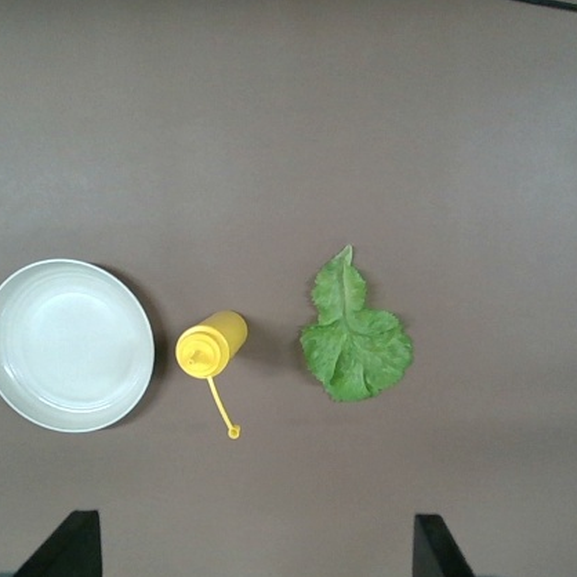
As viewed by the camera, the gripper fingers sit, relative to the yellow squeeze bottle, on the right.
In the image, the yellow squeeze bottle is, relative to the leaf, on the left.
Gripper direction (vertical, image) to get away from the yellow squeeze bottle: down.
